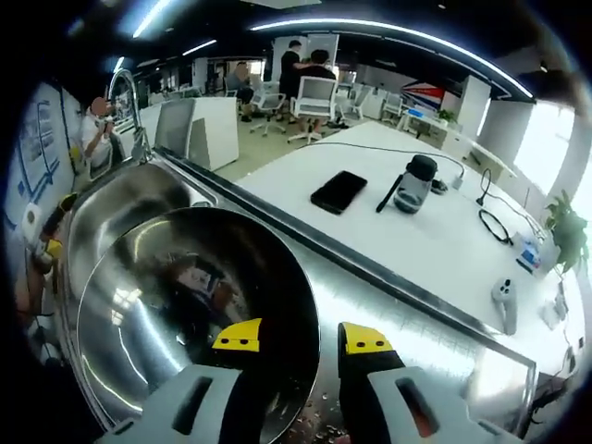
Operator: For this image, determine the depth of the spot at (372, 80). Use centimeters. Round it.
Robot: ~370 cm
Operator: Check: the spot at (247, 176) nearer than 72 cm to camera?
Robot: yes
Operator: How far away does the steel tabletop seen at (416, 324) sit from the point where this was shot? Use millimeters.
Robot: ~186 mm
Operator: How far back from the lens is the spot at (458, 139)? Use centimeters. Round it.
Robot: ~220 cm
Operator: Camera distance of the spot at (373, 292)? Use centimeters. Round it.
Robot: ~22 cm
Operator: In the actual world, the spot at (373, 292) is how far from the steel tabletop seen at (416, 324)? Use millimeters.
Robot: ~70 mm
